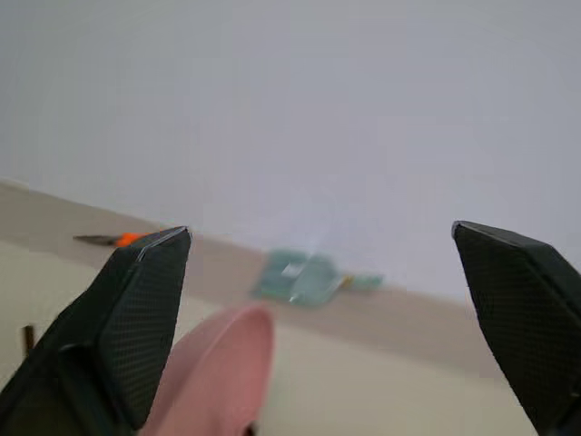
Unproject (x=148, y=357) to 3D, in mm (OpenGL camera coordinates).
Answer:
(-27, -28, -71)

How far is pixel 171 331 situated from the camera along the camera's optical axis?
8.5 cm

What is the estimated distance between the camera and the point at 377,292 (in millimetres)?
605

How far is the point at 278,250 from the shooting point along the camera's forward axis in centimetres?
67.4

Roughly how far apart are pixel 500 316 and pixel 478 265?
14 millimetres

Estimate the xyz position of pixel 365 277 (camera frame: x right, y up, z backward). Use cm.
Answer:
(13.2, -10.0, -59.4)

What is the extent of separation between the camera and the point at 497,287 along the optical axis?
0.257 ft

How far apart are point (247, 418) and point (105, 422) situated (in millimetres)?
264

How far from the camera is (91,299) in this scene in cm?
6.1

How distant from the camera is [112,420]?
6.1 cm

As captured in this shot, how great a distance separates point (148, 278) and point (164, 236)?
0.013 m

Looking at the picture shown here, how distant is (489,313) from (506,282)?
11 millimetres

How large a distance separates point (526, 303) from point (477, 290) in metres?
0.020

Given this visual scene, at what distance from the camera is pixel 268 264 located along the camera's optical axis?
2.054 feet

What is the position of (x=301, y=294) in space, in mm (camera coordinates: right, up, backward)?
(24, -116, -539)

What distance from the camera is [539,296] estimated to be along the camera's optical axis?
0.064 meters

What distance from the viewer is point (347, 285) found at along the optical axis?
593mm

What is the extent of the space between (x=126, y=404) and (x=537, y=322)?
0.076 metres
